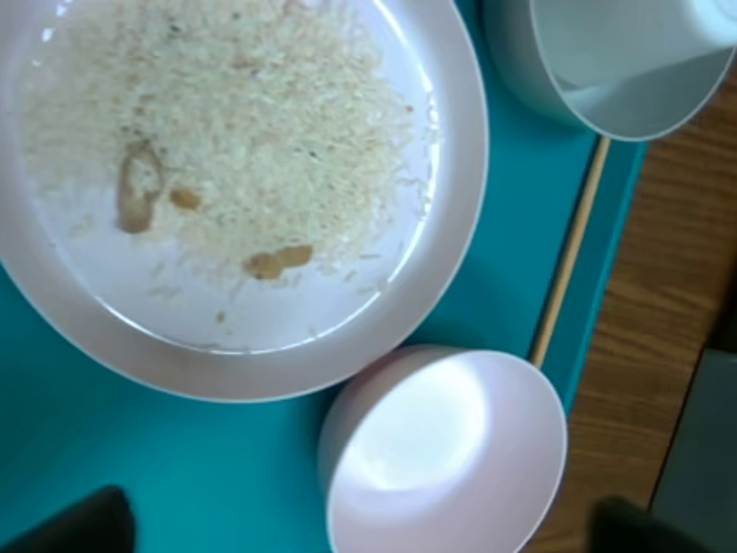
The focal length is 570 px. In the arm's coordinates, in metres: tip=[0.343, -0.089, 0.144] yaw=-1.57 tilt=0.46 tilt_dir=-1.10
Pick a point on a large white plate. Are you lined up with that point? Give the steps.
Large white plate: at (305, 332)
Spot straight below the gripper: (213, 313)
Error right in the picture ≈ 0.039 m
Error up in the picture ≈ -0.012 m
Picture right, in the arm's axes = (cos(yaw), sin(yaw)) = (cos(-1.57), sin(-1.57)) = (0.001, -1.000)
Picture up, in the arm's axes = (-sin(yaw), cos(yaw)) = (1.000, 0.001)
Move = error right * picture right + error up * picture up = 0.039 * (0.001, -1.000) + (-0.012) * (1.000, 0.001) = (-0.012, -0.039) m
Goal = tip + move = (0.343, -0.089) + (-0.012, -0.039) = (0.331, -0.128) m
Length of the move = sqrt((-0.012)^2 + (-0.039)^2) = 0.041 m
Lined up (within 0.02 m)? 0.041 >= 0.02, so no
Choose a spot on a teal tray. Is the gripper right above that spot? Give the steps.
Teal tray: at (4, 426)
Spot straight below the gripper: (213, 313)
Error right in the picture ≈ -0.078 m
Error up in the picture ≈ -0.038 m
Picture right, in the arm's axes = (cos(yaw), sin(yaw)) = (cos(-1.57), sin(-1.57)) = (0.001, -1.000)
Picture up, in the arm's axes = (-sin(yaw), cos(yaw)) = (1.000, 0.001)
Move = error right * picture right + error up * picture up = -0.078 * (0.001, -1.000) + (-0.038) * (1.000, 0.001) = (-0.038, 0.078) m
Goal = tip + move = (0.343, -0.089) + (-0.038, 0.078) = (0.305, -0.011) m
Length of the move = sqrt((-0.038)^2 + 0.078^2) = 0.087 m
Lined up (within 0.02 m)? 0.087 >= 0.02, so no
